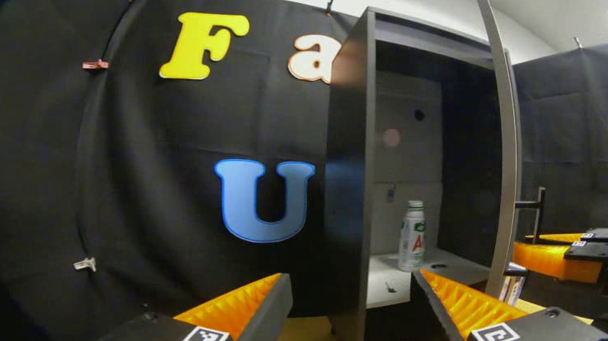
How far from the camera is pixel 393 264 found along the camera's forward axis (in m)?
0.641

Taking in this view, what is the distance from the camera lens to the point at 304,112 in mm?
881

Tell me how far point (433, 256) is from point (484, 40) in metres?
0.699

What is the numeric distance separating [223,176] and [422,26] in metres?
0.724

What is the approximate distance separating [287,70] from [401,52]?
47.2cm

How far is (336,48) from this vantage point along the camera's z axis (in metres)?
0.909

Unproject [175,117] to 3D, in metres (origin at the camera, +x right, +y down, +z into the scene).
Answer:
(-0.416, -0.181, 0.747)

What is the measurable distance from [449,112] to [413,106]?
0.403 feet

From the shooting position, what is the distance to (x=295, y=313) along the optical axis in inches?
33.96

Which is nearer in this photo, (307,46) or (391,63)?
(391,63)

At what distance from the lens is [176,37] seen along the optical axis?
72.5 centimetres

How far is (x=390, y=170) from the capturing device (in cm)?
73.4

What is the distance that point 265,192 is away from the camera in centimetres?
84.5

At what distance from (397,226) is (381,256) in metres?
0.116

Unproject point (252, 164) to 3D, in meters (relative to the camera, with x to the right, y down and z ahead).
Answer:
(-0.168, -0.020, 0.830)

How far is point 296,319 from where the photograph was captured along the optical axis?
746 millimetres

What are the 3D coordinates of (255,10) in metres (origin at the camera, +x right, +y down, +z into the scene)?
(-0.216, -0.682, 0.813)

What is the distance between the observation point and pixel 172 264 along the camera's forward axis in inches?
29.25

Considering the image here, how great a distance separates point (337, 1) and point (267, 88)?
60.2 centimetres

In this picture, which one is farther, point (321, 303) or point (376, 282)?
point (321, 303)
